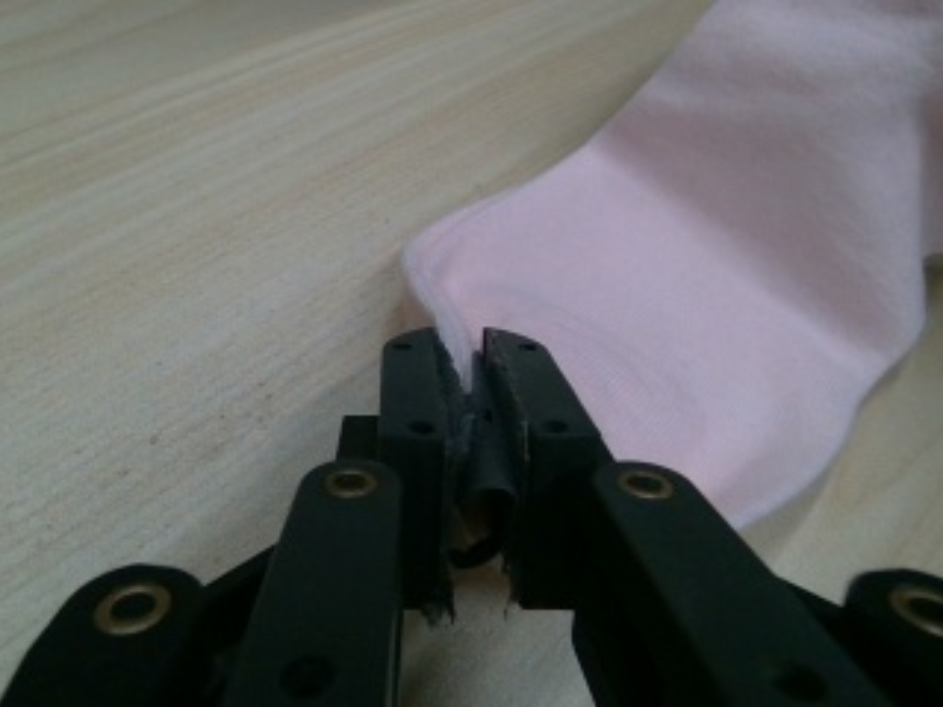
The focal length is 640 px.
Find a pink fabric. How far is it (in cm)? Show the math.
Pixel: (699, 257)
Opposite edges: (658, 76), (885, 366)
Span in the image = √((885 − 658)² + (366 − 76)²) = 368 px
Actual span ≈ 8.5 cm
Depth = focal length × actual span / span in the image = 640 × 8.5 / 368 = 14.8 cm
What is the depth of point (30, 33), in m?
0.150
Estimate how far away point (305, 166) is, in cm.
14.3
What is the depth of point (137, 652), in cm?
5.3
